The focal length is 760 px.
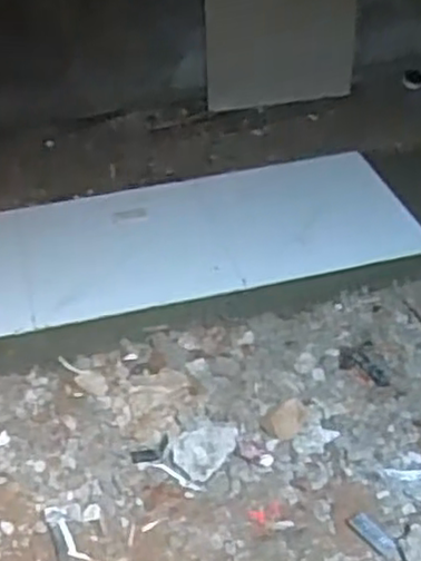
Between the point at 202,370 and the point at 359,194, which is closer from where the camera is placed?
the point at 202,370

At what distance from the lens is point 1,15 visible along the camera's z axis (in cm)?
264.4

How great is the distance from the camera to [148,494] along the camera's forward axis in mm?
1637

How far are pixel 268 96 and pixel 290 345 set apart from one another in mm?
1085

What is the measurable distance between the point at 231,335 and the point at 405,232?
577mm

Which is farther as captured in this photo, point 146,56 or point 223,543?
point 146,56

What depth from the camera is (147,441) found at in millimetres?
1733

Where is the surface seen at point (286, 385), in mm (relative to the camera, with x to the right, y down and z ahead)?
(188, 260, 1849)

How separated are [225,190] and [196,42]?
66.6cm

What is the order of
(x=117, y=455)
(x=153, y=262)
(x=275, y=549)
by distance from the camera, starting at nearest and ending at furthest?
(x=275, y=549) → (x=117, y=455) → (x=153, y=262)

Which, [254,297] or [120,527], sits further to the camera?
[254,297]

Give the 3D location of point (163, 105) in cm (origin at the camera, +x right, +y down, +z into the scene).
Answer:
(-17.3, -63.1, 280.9)

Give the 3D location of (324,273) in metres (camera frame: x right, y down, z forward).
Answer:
(0.309, -0.018, 2.070)

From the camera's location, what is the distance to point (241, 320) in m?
2.01

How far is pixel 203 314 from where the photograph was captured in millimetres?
2020

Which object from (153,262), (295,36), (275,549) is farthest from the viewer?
(295,36)

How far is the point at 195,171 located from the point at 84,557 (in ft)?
4.61

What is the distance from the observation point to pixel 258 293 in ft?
6.85

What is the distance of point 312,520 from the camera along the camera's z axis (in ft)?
5.18

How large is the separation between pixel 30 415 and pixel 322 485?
71.2cm

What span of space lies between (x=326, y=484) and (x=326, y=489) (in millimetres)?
11

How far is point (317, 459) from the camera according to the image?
168.7cm

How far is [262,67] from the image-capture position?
262.7 centimetres
